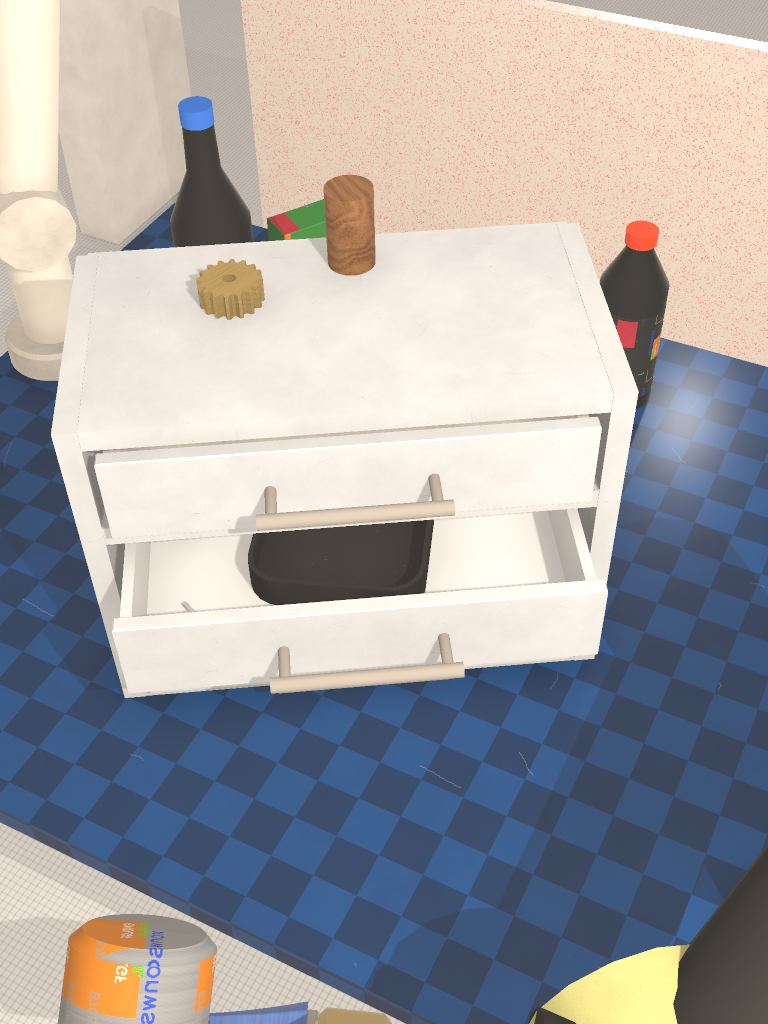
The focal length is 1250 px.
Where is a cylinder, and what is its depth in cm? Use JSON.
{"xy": [350, 224], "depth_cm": 90.4}
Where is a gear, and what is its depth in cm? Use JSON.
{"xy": [230, 289], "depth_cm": 89.3}
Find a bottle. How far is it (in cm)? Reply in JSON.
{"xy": [638, 302], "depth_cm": 116.5}
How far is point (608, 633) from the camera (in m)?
1.062
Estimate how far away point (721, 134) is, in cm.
138.6
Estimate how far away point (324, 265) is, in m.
0.945
